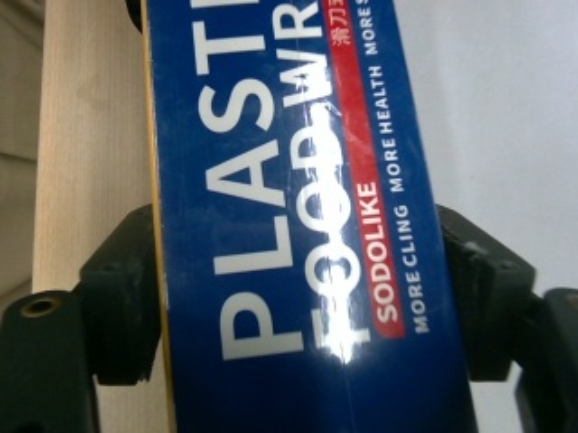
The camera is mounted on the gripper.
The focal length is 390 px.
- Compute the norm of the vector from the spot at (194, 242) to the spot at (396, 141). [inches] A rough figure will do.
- ~2 inches
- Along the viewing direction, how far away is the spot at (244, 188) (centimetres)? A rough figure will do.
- ~8 centimetres
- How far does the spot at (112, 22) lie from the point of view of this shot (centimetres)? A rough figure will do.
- ~19 centimetres
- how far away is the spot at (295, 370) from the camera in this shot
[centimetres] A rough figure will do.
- ~7 centimetres
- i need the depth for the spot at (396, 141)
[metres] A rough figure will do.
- ~0.08 metres
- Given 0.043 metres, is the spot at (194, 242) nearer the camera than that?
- nope
